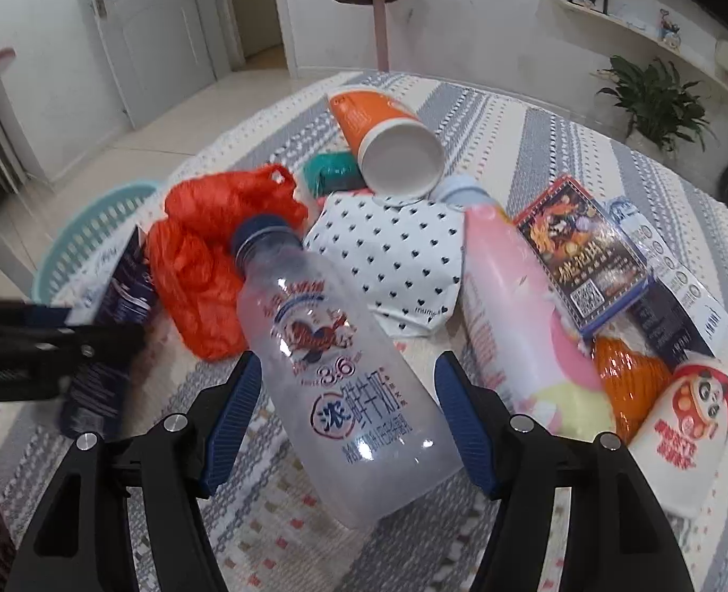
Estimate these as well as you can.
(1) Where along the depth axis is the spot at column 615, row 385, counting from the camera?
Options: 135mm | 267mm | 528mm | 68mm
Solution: 135mm
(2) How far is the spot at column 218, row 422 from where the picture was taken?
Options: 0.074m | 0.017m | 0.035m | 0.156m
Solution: 0.074m
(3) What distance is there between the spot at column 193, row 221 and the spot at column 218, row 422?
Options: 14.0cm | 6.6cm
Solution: 14.0cm
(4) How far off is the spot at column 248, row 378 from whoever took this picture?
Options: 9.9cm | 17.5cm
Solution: 9.9cm
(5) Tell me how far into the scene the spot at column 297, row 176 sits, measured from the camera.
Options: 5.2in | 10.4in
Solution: 10.4in
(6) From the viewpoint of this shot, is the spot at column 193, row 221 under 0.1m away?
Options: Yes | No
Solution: No
